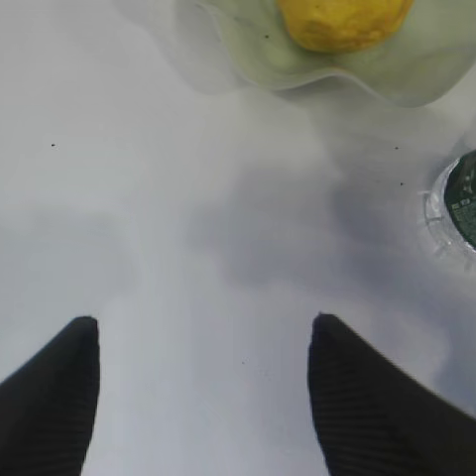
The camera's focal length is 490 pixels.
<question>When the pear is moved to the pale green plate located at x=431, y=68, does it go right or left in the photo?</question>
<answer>right</answer>
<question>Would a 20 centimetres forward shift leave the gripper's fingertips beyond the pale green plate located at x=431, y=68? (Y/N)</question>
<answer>Y</answer>
